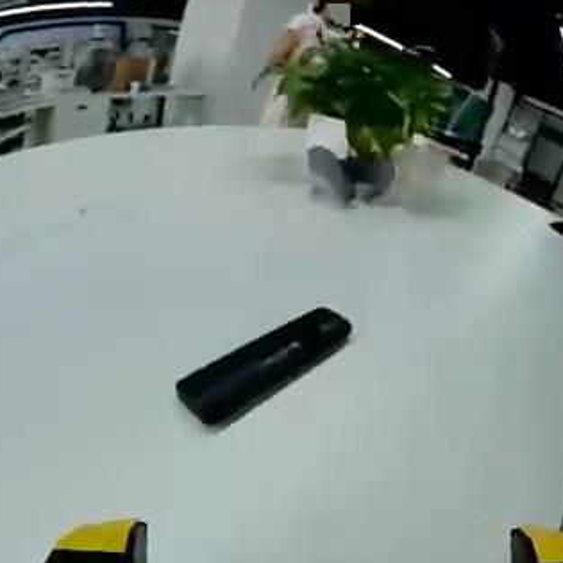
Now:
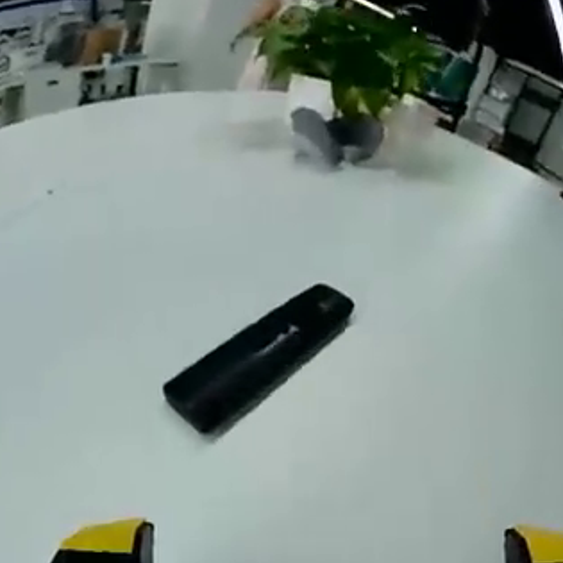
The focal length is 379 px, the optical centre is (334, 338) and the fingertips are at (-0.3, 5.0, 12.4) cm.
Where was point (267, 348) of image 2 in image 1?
[270, 359]
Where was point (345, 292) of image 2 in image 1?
[345, 315]
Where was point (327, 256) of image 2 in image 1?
[333, 285]
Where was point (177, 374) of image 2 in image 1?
[190, 374]
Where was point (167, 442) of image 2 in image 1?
[173, 437]
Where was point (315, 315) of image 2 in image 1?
[316, 334]
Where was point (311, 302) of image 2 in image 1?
[313, 324]
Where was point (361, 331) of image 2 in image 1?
[361, 349]
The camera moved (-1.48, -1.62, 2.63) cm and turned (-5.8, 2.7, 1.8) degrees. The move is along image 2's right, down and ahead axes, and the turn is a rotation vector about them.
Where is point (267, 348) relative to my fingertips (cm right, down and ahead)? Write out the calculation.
Match in image 1: (270, 359)
Lens distortion: small
Without the rotation = (270, 359) rotated by (5.8, -2.7, -1.8) degrees = (252, 323)
Shift in y = 323 - 348 = -25 px
Pixels from centre = 323 - 338 = -15 px
Depth = (focal length * move down - pixels from centre * move ahead) / shift = (379 * (-1.62) - (-15) * 2.63) / (-25) = (-613.98 - (-39.45)) / (-25) = -574.53 / (-25) = 23.0 cm
Right of the camera = (x - centre x) * depth / focal length = (267 - 334) * 23.0 / 379 = -4.1 cm
Down from the camera = (y - centre y) * depth / focal length = (348 - 338) * 23.0 / 379 = 0.6 cm
Offset = (right, down, depth) - fingertips = (-4.1, 0.6, 23.0) - (-0.3, 5.0, 12.4) = (-3.8, -4.4, 10.6) cm
Between the fingers? no
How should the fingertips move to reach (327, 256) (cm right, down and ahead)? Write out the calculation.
Match in image 1: (333, 285)
Lens distortion: too large to triangulate
Estimated depth: about 34.9 cm
Right of the camera: about -0.6 cm
Down from the camera: about -7.7 cm
Offset = (right, down, depth) - fingertips = (-0.6, -7.7, 34.9) - (-0.3, 5.0, 12.4) = (-0.3, -12.7, 22.5) cm
Between the fingers? no
